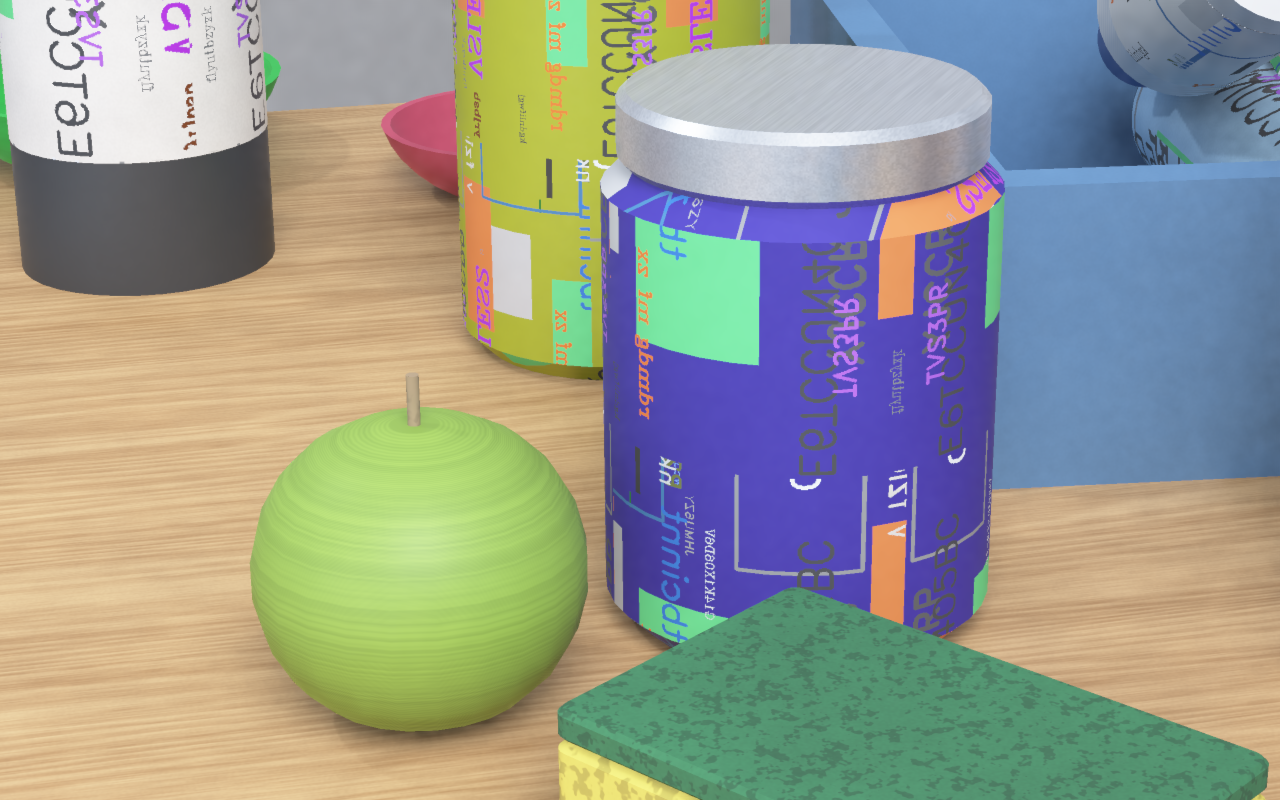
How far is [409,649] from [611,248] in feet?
0.309

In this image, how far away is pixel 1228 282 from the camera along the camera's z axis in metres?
0.607

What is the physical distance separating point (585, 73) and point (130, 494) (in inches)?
6.06

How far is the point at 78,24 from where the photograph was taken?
0.731 m

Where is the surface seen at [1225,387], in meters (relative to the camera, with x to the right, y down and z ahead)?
(0.139, -0.003, 0.617)

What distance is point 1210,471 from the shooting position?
62.5cm

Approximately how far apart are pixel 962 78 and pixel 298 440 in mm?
211

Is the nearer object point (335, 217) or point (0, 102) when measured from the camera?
point (335, 217)

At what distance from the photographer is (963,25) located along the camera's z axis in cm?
83.4

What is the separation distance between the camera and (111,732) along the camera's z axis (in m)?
0.512

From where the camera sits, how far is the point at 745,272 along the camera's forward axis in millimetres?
497

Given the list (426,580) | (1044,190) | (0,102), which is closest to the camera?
(426,580)

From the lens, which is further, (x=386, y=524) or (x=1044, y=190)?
(x=1044, y=190)

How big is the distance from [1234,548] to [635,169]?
17.4 centimetres

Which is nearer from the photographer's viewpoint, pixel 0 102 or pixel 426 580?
pixel 426 580

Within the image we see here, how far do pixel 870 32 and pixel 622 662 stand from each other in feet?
0.861

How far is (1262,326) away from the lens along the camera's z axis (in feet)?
2.009

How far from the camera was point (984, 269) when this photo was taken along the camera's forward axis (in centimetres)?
51.5

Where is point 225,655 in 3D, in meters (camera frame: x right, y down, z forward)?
(-0.086, 0.053, 0.543)

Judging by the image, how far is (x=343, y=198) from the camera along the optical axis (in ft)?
2.785

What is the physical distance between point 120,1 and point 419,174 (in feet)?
0.448

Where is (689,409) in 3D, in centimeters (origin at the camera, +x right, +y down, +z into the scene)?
(1.0, 0.2, 51.3)

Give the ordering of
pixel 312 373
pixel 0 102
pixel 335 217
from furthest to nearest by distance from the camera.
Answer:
pixel 0 102, pixel 335 217, pixel 312 373
